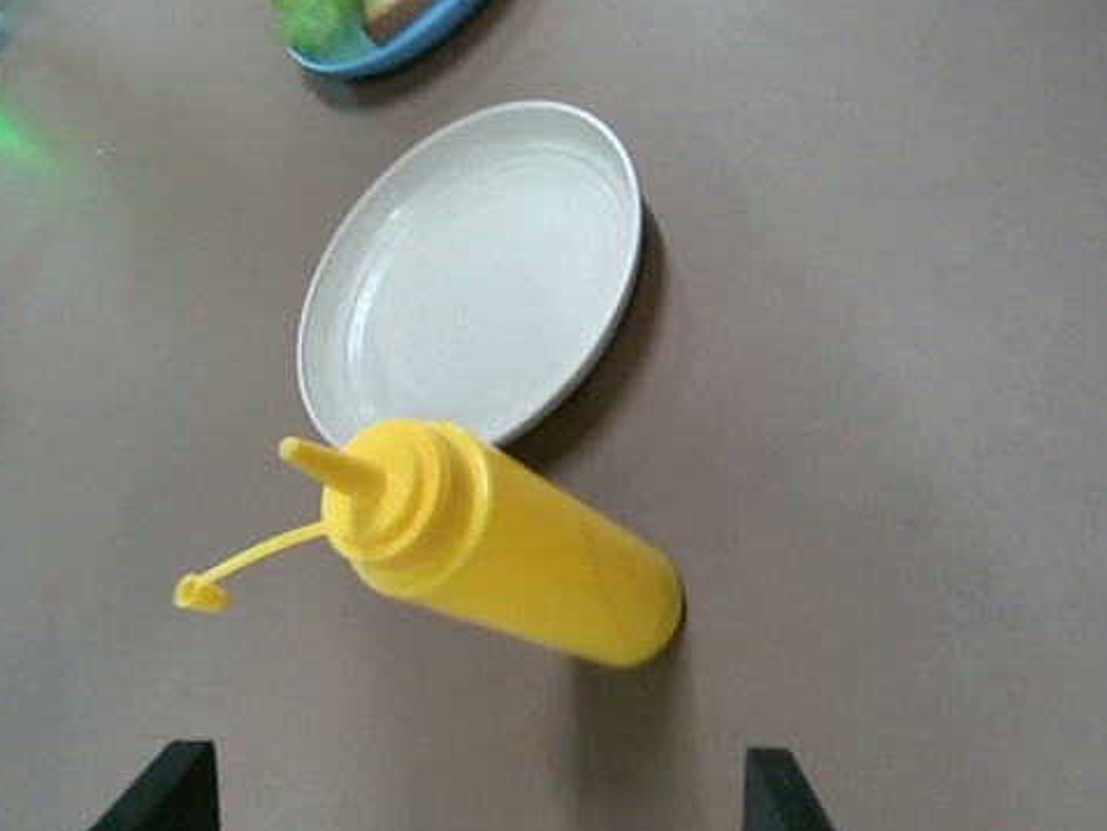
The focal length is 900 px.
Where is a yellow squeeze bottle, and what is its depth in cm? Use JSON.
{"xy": [446, 528], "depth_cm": 21.7}
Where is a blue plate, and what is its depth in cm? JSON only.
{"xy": [360, 54], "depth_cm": 57.9}
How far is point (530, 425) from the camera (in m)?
0.37
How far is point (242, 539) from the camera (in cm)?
47.5
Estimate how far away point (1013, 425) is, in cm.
29.4
